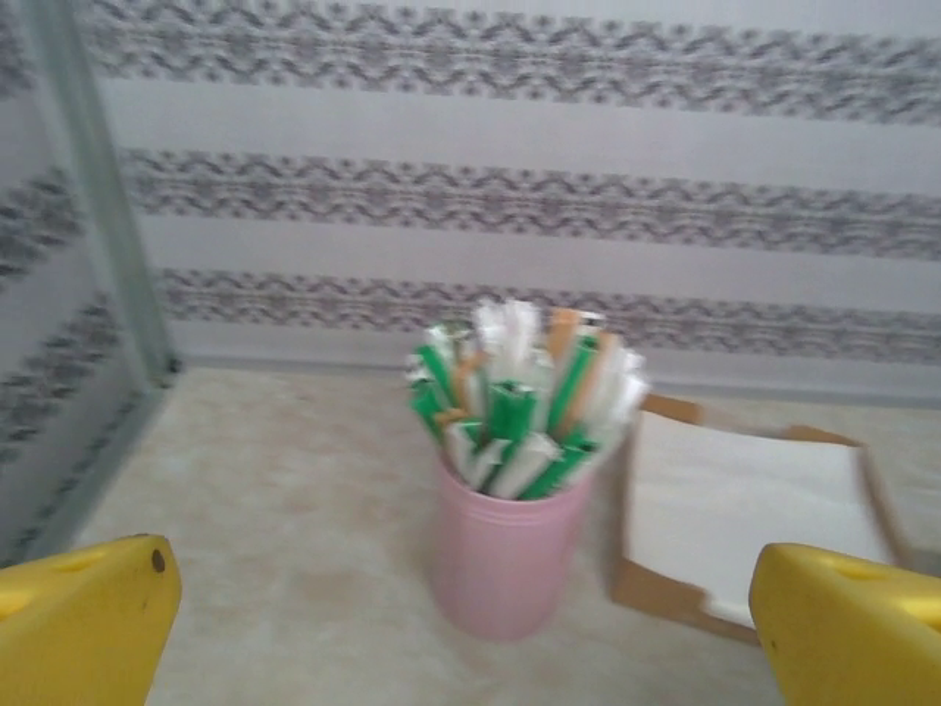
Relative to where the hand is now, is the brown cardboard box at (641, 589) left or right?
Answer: Right
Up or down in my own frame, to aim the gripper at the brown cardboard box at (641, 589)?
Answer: Down
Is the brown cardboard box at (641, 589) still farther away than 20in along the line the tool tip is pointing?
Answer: No
